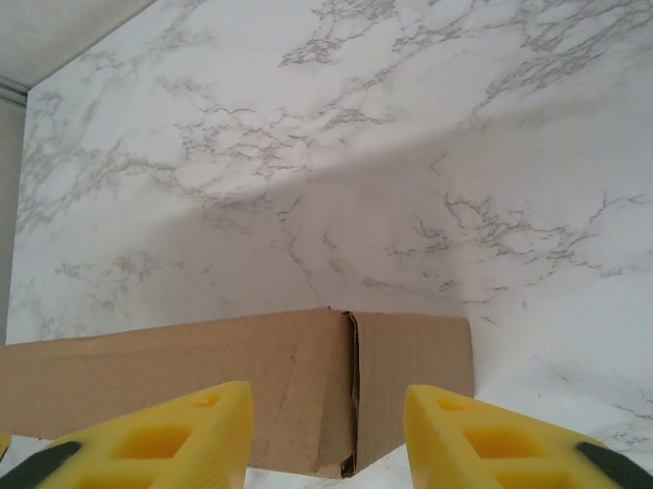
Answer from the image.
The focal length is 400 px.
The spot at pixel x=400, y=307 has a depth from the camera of 0.290 metres.
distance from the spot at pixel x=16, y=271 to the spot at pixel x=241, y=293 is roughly 0.482 metres
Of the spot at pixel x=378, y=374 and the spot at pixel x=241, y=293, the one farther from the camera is the spot at pixel x=241, y=293.
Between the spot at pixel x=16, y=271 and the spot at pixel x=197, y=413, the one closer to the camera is the spot at pixel x=197, y=413.
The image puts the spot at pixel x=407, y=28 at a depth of 0.315 metres.
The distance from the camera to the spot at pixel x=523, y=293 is 0.249 metres.
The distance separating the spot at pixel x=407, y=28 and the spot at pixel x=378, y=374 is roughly 0.281 metres.
